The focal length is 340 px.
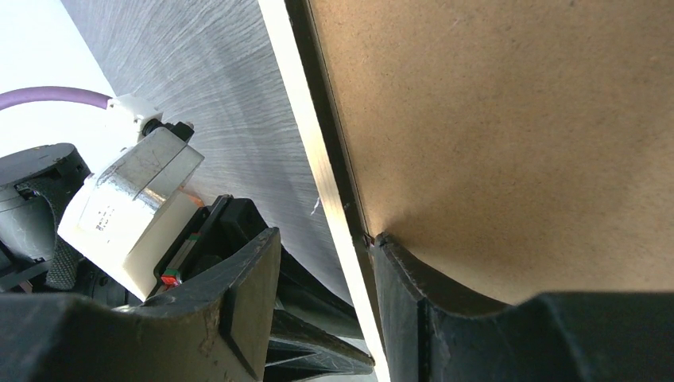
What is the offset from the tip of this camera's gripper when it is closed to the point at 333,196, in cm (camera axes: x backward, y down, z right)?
(-0.5, -1.7, 0.3)

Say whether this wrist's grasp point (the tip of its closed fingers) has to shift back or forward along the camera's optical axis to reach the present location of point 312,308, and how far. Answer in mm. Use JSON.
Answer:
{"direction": "forward", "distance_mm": 57}

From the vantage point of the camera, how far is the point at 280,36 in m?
0.125

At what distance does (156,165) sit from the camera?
0.141 m

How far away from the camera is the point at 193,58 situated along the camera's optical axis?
0.745ft

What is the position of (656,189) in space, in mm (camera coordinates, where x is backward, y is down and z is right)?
(-76, -1, 72)

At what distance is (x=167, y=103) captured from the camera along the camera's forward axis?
32.1cm

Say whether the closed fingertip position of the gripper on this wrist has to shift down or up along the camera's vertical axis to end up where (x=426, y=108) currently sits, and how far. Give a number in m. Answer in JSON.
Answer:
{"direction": "up", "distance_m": 0.045}

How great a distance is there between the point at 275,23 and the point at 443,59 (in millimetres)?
63

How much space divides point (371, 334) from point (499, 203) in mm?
117

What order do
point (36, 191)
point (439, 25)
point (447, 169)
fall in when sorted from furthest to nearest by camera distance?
1. point (36, 191)
2. point (447, 169)
3. point (439, 25)

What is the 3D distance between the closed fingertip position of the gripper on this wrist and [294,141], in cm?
6.1

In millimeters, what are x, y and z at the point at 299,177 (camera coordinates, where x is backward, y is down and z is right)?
(-202, -11, -20)

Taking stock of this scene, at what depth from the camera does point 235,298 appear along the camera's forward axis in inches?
3.08

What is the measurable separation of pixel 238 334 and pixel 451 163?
8.1cm

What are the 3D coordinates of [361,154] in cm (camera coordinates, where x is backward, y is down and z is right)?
(-13.9, -1.6, 1.1)

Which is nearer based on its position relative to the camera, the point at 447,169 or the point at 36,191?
the point at 447,169

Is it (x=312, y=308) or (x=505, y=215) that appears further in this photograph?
(x=312, y=308)

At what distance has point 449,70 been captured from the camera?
9.6 cm

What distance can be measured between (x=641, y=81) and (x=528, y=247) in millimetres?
55

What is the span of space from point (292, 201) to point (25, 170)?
14.0 cm

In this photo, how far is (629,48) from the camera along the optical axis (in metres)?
0.068

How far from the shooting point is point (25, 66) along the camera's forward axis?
49.3 cm

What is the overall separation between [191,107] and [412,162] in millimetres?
218

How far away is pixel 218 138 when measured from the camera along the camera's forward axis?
0.875ft

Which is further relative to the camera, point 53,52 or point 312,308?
point 53,52

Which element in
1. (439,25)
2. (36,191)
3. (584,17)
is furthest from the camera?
(36,191)
